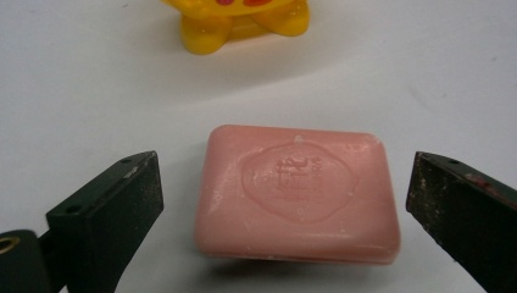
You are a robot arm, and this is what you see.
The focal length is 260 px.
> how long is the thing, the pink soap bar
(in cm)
7.2 cm
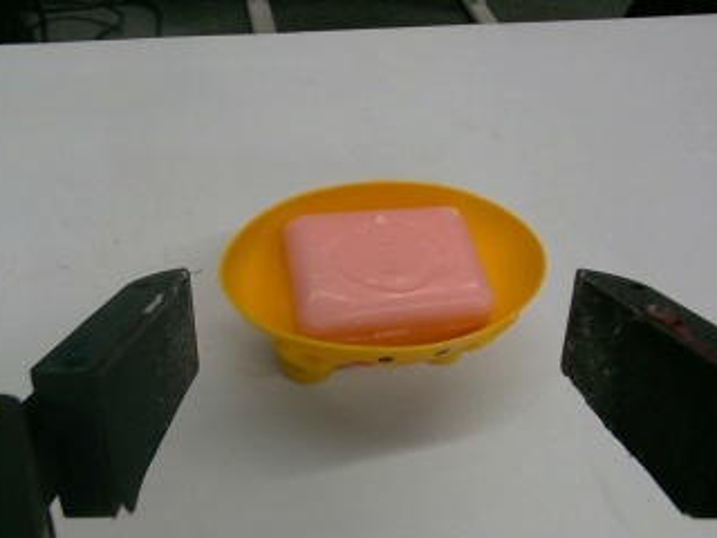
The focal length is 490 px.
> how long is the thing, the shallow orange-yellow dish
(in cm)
12.5 cm
